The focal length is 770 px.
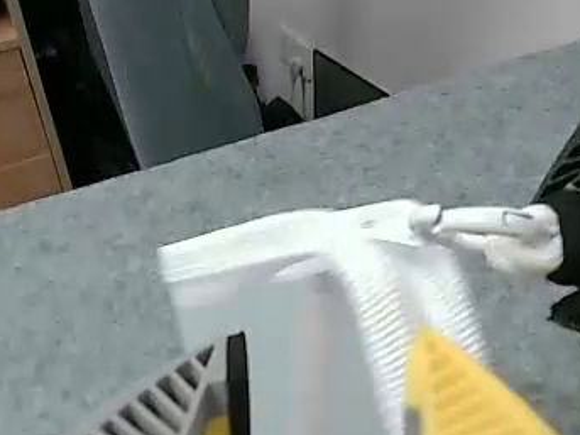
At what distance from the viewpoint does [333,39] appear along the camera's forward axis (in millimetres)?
1454

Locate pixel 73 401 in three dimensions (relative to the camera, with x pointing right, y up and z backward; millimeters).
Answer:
(-119, -101, -420)

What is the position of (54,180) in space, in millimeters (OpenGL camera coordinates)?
(-401, 63, -1302)

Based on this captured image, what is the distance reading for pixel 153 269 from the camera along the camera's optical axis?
1.665 feet

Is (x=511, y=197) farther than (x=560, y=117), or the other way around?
(x=560, y=117)

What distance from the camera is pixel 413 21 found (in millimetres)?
1226

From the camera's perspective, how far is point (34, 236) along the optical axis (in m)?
0.546

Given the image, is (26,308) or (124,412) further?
(26,308)

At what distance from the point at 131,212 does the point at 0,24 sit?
2.637 feet

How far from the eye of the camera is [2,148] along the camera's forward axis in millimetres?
1240

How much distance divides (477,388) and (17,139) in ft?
4.042

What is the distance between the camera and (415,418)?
11.5cm

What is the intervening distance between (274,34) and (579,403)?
1363 mm

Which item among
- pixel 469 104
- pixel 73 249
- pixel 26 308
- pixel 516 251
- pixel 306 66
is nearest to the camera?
pixel 516 251

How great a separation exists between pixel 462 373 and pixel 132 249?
43.2cm

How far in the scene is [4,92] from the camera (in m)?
1.200

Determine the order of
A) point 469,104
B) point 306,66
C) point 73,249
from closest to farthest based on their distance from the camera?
point 73,249, point 469,104, point 306,66

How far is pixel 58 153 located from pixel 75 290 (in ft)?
2.733

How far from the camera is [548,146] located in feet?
1.942

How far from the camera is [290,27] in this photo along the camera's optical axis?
1.590 metres

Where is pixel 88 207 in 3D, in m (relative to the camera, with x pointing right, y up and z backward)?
(-0.151, 0.008, -0.573)

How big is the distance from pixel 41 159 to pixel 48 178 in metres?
0.036

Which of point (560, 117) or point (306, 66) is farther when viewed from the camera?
point (306, 66)
